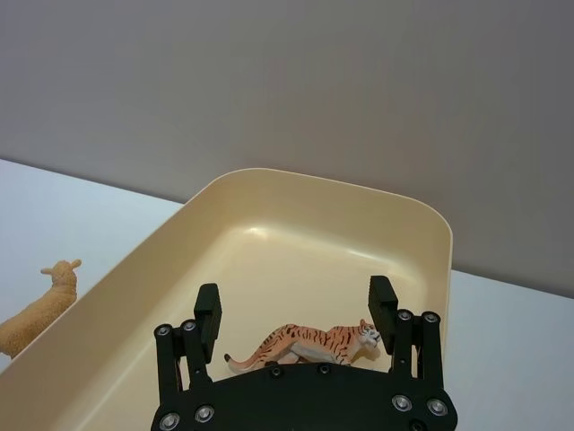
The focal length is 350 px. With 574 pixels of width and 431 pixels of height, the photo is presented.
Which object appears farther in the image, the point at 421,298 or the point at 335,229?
the point at 335,229

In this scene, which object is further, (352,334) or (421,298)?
(421,298)

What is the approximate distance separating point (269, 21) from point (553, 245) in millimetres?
311

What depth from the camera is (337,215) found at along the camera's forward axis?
1.214 feet

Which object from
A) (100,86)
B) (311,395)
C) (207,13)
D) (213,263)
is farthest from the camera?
(100,86)

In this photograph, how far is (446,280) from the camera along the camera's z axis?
26.1 cm

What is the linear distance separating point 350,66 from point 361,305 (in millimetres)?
213

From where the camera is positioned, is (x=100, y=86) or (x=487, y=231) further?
(x=100, y=86)

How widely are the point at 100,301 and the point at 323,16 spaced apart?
0.278 meters

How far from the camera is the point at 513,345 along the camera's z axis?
29.9 centimetres

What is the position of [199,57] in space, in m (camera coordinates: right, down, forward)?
(-0.085, -0.154, 0.342)

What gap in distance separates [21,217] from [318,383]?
0.539m

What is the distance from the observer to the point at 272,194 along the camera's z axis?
0.391 m

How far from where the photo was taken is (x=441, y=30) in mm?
244

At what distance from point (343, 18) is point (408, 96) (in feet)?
0.257

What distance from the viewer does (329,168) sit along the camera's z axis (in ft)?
1.182

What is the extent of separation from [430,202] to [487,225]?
5.4 centimetres

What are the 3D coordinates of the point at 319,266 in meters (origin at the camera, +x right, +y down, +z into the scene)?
(0.035, 0.054, 0.378)

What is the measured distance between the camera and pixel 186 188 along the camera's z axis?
0.484m

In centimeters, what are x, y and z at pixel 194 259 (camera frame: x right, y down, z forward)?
(-9.5, 4.5, 36.1)

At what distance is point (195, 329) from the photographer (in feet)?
0.487

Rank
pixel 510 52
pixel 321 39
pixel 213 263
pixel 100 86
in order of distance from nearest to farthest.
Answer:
pixel 510 52
pixel 321 39
pixel 213 263
pixel 100 86

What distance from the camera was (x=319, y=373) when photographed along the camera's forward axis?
0.372 feet
